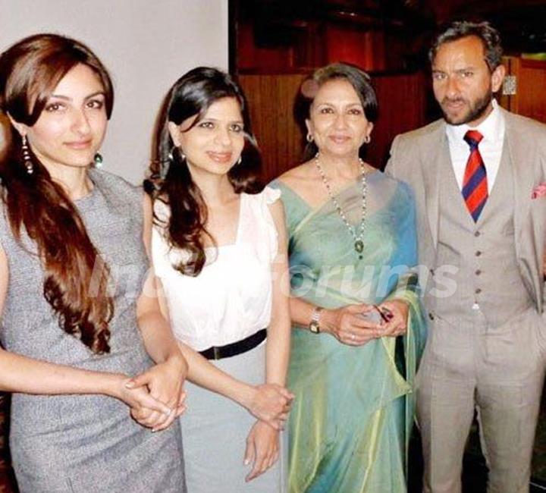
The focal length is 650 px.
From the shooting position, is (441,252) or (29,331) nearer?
(29,331)

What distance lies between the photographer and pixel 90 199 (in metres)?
1.30

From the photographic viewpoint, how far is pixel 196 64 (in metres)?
2.86

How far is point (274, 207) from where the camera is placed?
1.74 m

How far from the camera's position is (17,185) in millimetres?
1207

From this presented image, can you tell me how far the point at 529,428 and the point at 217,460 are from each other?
0.98 meters

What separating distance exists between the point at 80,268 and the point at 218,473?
72cm

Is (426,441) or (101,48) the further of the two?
(101,48)

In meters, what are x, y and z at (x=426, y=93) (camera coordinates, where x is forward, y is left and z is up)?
(3.89, -0.92, 0.91)

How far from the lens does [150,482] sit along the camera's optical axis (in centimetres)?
135

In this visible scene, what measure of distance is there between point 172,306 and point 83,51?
0.63 metres

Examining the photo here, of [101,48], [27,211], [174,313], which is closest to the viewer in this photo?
[27,211]

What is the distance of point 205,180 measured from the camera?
1.66m

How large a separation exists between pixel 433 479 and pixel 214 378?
92 cm

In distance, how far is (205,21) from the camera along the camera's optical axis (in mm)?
2865

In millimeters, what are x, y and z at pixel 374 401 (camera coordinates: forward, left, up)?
(1924, -299, -458)

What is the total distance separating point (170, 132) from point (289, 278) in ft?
1.69

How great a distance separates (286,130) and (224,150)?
1886 mm

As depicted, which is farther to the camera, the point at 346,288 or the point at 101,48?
the point at 101,48

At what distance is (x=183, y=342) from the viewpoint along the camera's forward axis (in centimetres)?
160

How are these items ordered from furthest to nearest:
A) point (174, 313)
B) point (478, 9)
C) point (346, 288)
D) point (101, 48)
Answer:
point (478, 9)
point (101, 48)
point (346, 288)
point (174, 313)

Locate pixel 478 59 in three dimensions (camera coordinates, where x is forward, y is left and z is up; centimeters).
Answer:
(190, -60, 54)

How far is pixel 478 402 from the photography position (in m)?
2.02
